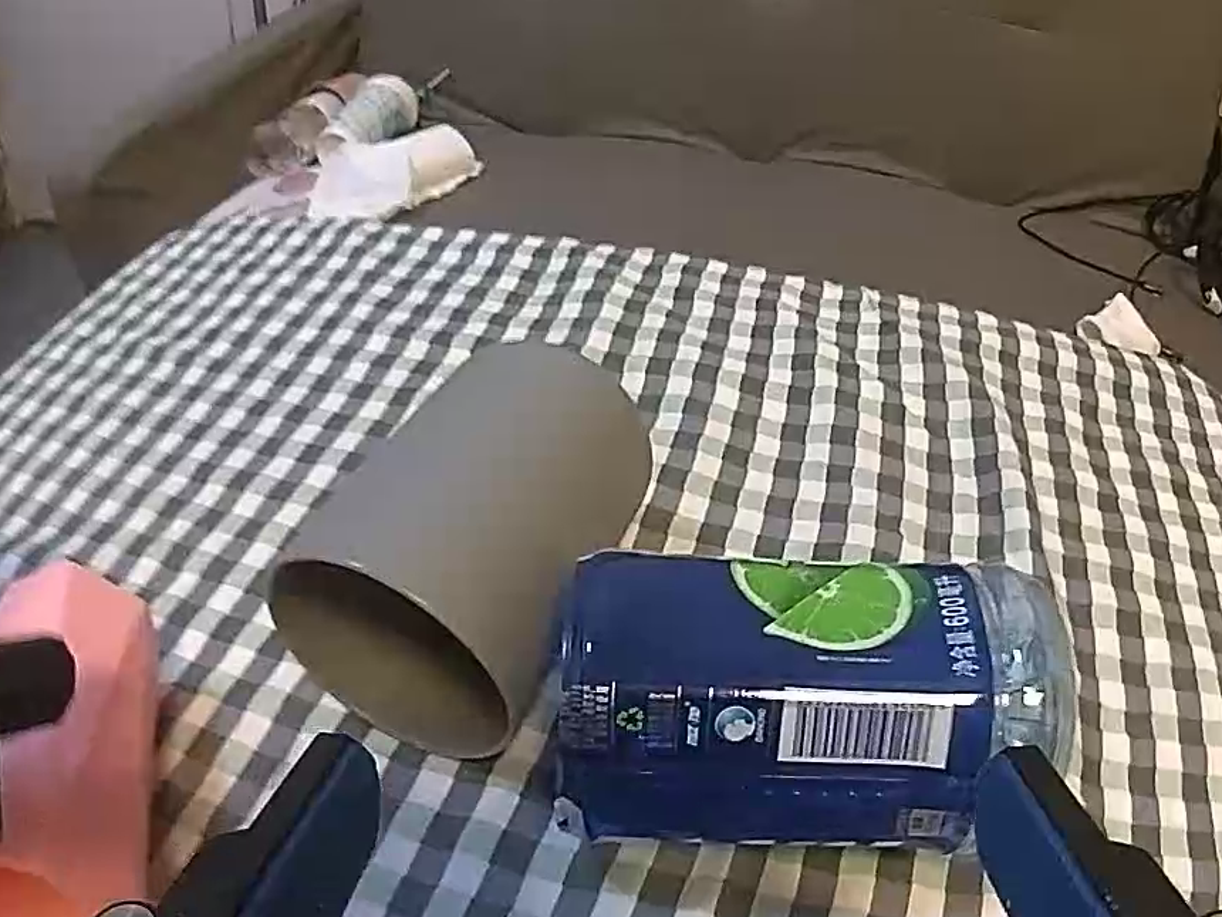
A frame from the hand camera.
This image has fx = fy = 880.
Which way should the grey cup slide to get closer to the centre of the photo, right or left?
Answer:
right
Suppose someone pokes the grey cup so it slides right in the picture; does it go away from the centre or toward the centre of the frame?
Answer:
toward the centre
